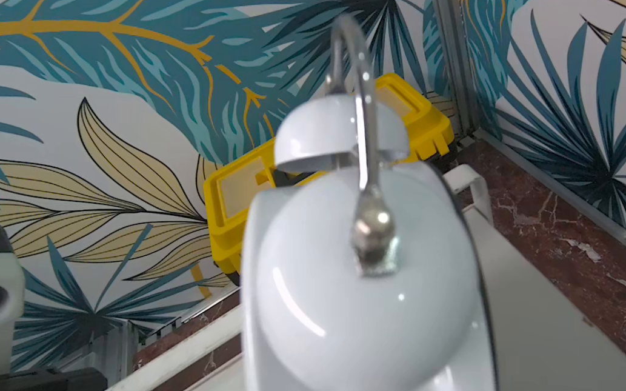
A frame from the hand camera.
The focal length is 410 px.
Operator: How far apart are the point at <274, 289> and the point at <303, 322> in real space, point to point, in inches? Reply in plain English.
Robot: Measured in 3D, the distance from the point at <274, 289> to the point at <303, 322> is 0.3 in.
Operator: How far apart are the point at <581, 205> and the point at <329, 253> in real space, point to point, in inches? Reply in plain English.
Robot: Measured in 3D, the distance from the point at <581, 205> to the point at <329, 253> is 24.2 in.
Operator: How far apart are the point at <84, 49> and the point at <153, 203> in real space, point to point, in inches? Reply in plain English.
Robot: Measured in 3D, the distance from the point at <84, 49> to the point at <153, 203> is 8.7 in.
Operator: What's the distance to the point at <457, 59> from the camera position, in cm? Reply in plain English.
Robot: The point at <457, 59> appears at a camera distance of 69.5 cm.
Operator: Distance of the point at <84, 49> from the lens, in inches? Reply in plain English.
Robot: In camera coordinates, the point at <84, 49> has a depth of 22.3 in.
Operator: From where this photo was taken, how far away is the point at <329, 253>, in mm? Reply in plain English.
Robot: The point at <329, 253> sits 66 mm from the camera.
